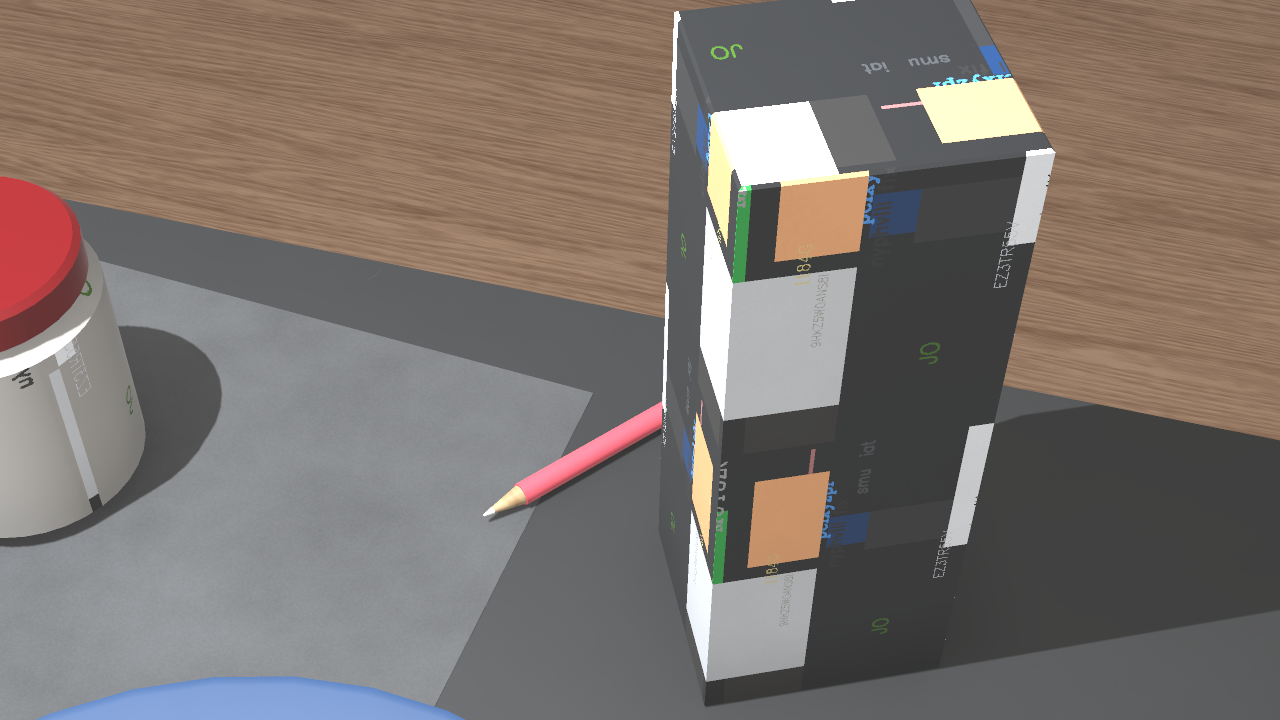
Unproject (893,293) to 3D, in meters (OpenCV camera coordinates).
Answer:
(0.060, -0.016, 0.429)

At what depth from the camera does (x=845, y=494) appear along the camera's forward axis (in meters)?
0.48

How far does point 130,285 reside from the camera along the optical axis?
0.66m

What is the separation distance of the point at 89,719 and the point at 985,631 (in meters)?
0.27

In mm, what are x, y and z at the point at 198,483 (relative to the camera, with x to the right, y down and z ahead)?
(-145, 40, 598)

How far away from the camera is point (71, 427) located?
555mm

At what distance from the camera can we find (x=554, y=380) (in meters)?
0.63

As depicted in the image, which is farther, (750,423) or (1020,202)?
(750,423)

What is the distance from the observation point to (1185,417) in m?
1.59

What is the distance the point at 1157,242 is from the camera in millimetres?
1749

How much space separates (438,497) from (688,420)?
126mm

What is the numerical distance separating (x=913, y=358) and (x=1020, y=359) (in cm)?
122.2

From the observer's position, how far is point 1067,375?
1.62 meters

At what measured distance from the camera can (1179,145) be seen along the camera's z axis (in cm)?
185.0

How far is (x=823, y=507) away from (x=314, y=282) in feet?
0.84

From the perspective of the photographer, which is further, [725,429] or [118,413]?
[118,413]

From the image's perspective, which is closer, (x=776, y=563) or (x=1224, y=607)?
(x=776, y=563)

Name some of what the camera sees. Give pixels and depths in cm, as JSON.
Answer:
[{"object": "box", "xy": [835, 328], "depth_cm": 43.4}]
